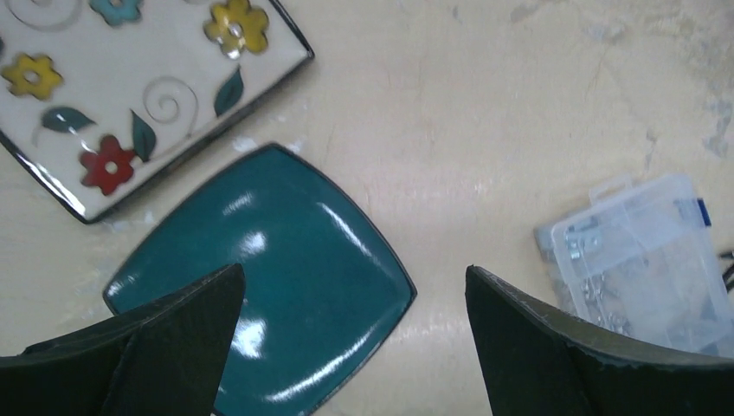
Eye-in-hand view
1. Would the white floral square plate seen at (133, 75) be cut away before the middle if you cropped the photo bit by bit from its left side?
Yes.
2. Suppose another picture is butted against this photo's left edge. Is the white floral square plate seen at (133, 75) nearer that shared border than the opposite edge?
Yes.
